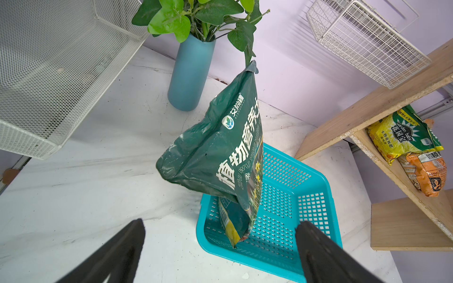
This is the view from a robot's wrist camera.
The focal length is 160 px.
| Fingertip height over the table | 30.1 cm |
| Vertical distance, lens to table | 39.9 cm |
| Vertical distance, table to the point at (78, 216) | 0.0 cm |
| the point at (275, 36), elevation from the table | 22.7 cm |
